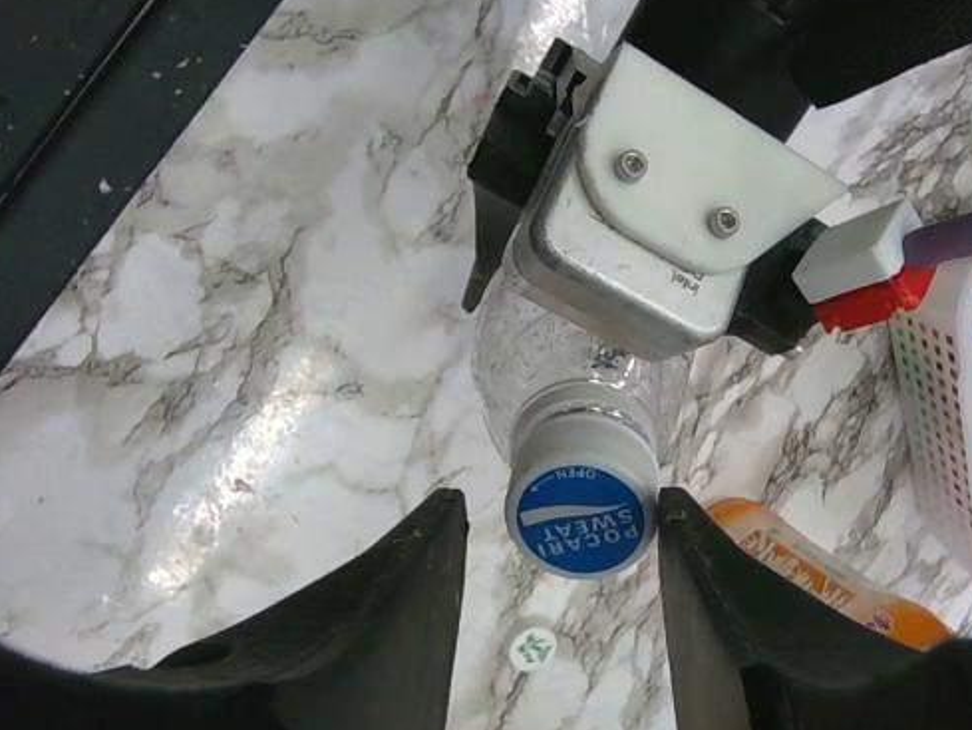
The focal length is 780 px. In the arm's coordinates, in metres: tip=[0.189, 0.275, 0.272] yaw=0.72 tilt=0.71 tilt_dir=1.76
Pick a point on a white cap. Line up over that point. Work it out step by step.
White cap: pixel (583, 488)
Spot straight below the gripper: (559, 507)
Offset right in the picture: about 0.003 m
Offset up in the picture: about 0.005 m
Picture right, in the arm's axes = (cos(yaw), sin(yaw)) = (cos(0.72), sin(0.72)) = (0.752, 0.659)
Picture up, in the arm's axes = (-sin(yaw), cos(yaw)) = (-0.659, 0.752)
Move = offset right * picture right + offset up * picture up = 0.003 * (0.752, 0.659) + 0.005 * (-0.659, 0.752) = (-0.001, 0.006) m
New position = tip + move = (0.189, 0.275) + (-0.001, 0.006) = (0.188, 0.281) m
Distance to move = sqrt((-0.001)^2 + 0.006^2) = 0.006 m
Lined up before the move (within 0.02 m)? 0.006 < 0.02, so yes
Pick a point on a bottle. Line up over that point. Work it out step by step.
Bottle: pixel (579, 410)
Spot straight below the gripper: (559, 507)
Offset right in the picture: about 0.008 m
Offset up in the picture: about 0.015 m
Picture right, in the arm's axes = (cos(yaw), sin(yaw)) = (cos(0.72), sin(0.72)) = (0.752, 0.659)
Picture up, in the arm's axes = (-sin(yaw), cos(yaw)) = (-0.659, 0.752)
Move = offset right * picture right + offset up * picture up = 0.008 * (0.752, 0.659) + 0.015 * (-0.659, 0.752) = (-0.004, 0.017) m
New position = tip + move = (0.189, 0.275) + (-0.004, 0.017) = (0.185, 0.292) m
Distance to move = sqrt((-0.004)^2 + 0.017^2) = 0.017 m
Lined up before the move (within 0.02 m)? 0.017 < 0.02, so yes
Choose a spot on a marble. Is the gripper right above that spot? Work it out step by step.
Marble: pixel (243, 390)
Spot straight below the gripper: (559, 507)
Offset right in the picture: about -0.060 m
Offset up in the picture: about -0.032 m, ignoring height (the point only appears above the landing spot because of the viewpoint)
Picture right, in the arm's axes = (cos(yaw), sin(yaw)) = (cos(0.72), sin(0.72)) = (0.752, 0.659)
Picture up, in the arm's axes = (-sin(yaw), cos(yaw)) = (-0.659, 0.752)
Move = offset right * picture right + offset up * picture up = -0.060 * (0.752, 0.659) + (-0.032) * (-0.659, 0.752) = (-0.024, -0.064) m
New position = tip + move = (0.189, 0.275) + (-0.024, -0.064) = (0.165, 0.211) m
Distance to move = sqrt((-0.024)^2 + (-0.064)^2) = 0.068 m
Lined up (within 0.02 m)? 0.068 >= 0.02, so no
